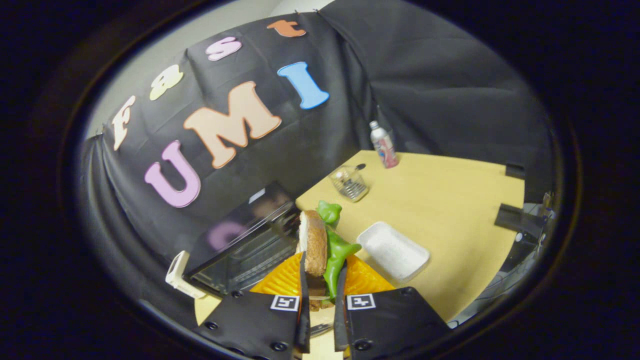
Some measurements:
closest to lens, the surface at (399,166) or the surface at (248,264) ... the surface at (248,264)
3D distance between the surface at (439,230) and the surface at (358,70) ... 96.8 cm
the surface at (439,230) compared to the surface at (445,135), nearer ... the surface at (439,230)
